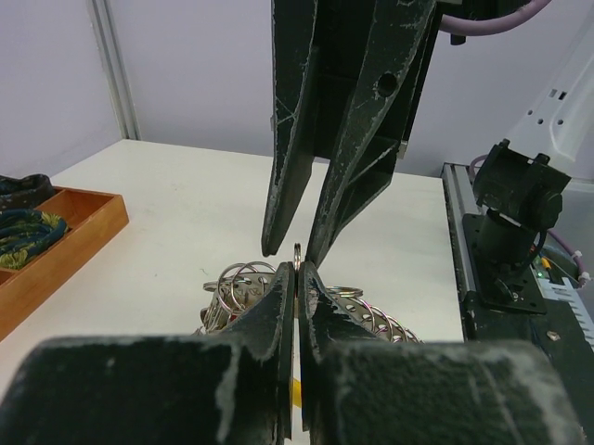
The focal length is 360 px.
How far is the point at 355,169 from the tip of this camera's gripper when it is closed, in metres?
0.050

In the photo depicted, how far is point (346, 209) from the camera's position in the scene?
17.6 cm

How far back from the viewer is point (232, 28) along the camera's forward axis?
693 mm

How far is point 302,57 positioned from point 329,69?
0.082 feet

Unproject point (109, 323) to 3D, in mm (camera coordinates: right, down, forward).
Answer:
(-205, 108, 381)

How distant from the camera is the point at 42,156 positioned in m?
0.661

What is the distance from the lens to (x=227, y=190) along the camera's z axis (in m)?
0.629

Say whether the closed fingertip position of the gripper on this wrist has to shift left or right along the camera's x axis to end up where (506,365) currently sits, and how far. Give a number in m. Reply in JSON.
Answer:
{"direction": "right", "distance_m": 0.020}

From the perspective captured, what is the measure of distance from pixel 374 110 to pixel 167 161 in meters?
0.659

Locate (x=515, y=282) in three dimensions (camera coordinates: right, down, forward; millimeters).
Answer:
(253, 72, 427)

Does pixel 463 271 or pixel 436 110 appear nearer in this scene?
pixel 463 271

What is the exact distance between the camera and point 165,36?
0.731 m

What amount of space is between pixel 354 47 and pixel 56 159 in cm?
72.9

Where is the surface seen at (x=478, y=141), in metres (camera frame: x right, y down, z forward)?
(0.344, -0.158, 0.705)

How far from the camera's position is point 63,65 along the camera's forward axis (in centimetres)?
67.4

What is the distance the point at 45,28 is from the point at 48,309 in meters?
0.524

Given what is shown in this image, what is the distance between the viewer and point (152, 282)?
435mm

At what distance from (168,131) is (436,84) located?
1.956ft

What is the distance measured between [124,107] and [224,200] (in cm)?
42.5

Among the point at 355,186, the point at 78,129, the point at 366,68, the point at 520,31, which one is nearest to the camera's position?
the point at 366,68

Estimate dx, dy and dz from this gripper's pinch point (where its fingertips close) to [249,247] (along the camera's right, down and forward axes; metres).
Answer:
(-0.071, 0.015, 0.347)

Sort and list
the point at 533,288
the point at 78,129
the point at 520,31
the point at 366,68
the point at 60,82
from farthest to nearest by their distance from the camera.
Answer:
1. the point at 78,129
2. the point at 60,82
3. the point at 520,31
4. the point at 533,288
5. the point at 366,68

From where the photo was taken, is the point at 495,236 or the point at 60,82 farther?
the point at 60,82

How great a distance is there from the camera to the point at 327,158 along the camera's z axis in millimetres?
201

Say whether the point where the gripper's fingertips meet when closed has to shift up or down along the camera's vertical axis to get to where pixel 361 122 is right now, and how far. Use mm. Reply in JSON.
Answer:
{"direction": "up", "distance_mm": 59}

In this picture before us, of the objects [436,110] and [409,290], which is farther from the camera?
[436,110]

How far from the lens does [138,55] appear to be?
0.766m
